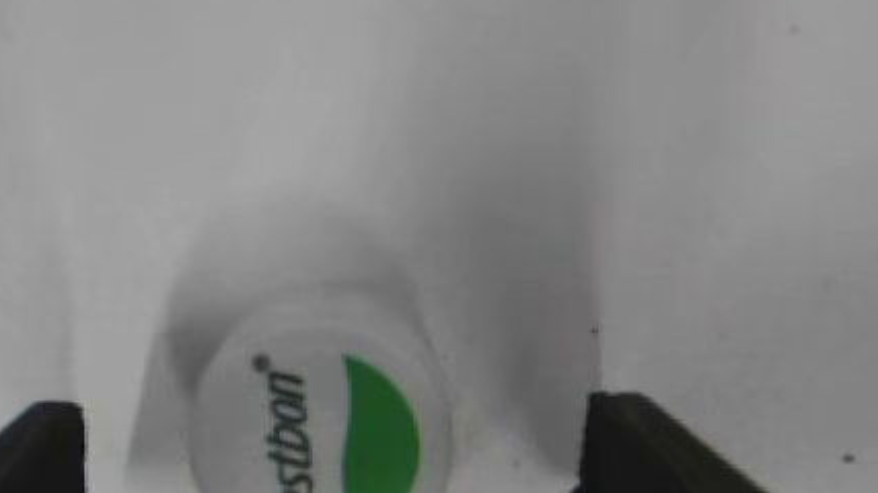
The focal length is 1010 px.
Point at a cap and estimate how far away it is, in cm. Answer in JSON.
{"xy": [323, 450], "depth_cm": 10.9}
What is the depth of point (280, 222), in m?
0.118
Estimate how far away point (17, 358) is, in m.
0.124
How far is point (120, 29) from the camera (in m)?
0.115
